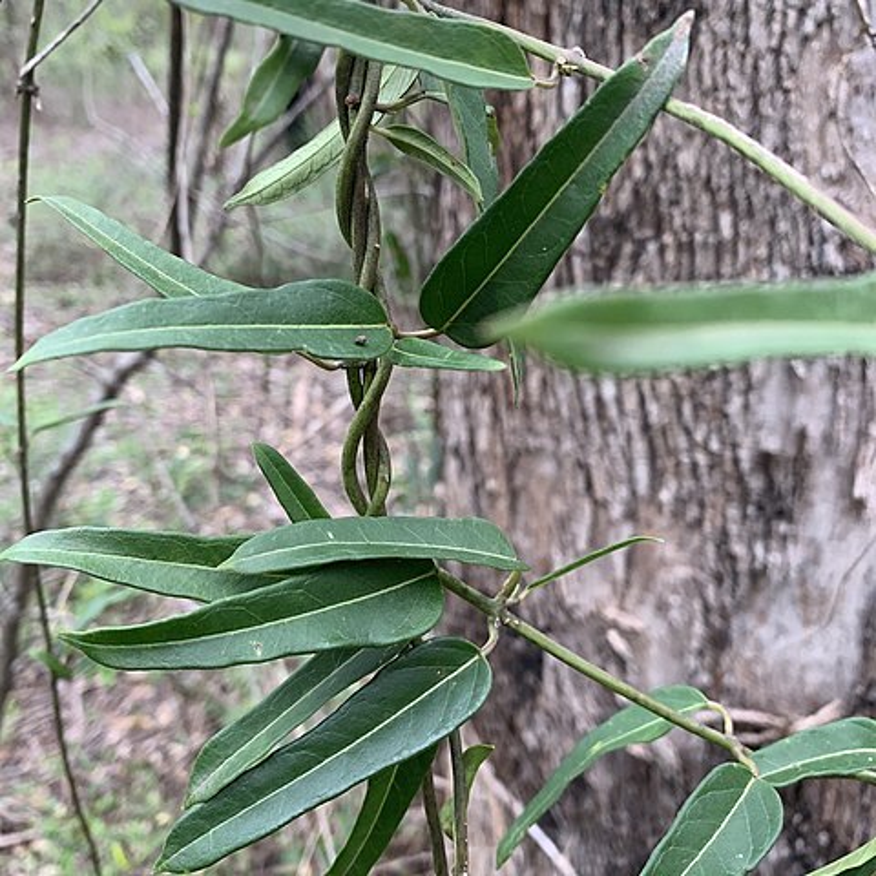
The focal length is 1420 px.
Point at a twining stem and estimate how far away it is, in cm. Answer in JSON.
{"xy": [592, 668], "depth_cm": 35.9}
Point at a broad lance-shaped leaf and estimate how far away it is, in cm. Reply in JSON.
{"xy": [281, 619], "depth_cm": 32.5}
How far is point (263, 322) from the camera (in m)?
0.306
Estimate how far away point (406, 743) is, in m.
0.335
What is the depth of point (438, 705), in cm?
34.2
